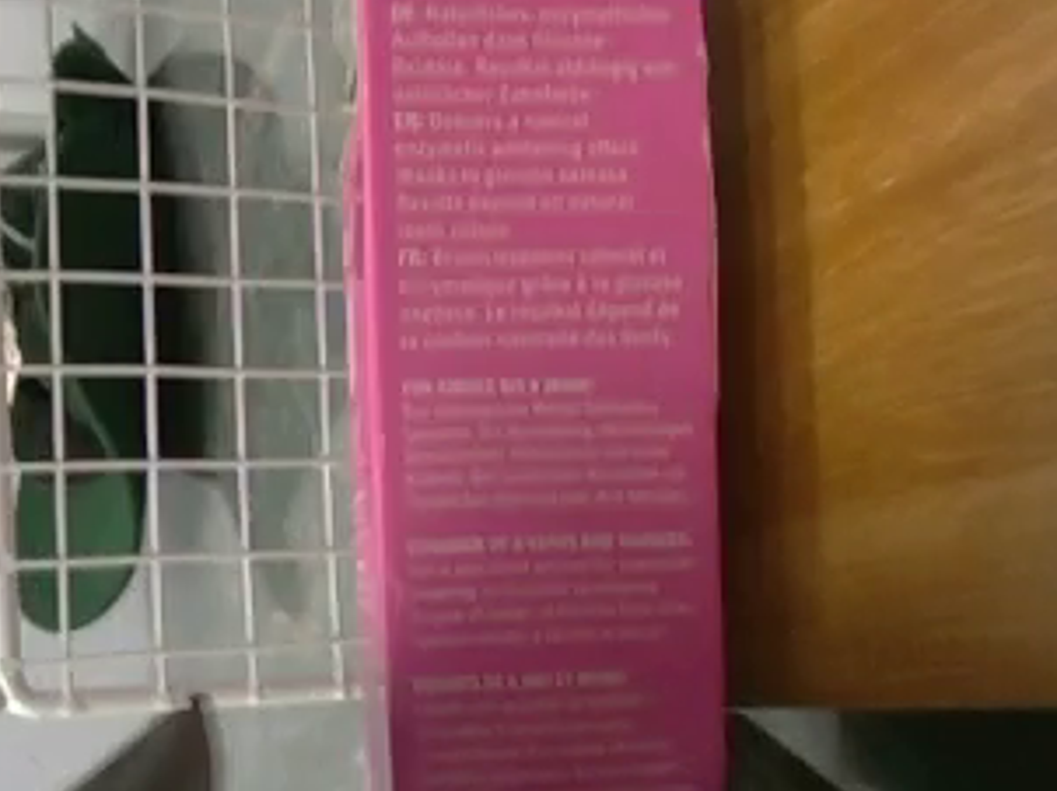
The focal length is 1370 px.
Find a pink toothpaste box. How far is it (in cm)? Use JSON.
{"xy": [533, 215], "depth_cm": 12.5}
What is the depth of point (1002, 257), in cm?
10.6
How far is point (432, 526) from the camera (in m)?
0.123
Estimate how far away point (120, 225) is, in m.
0.469
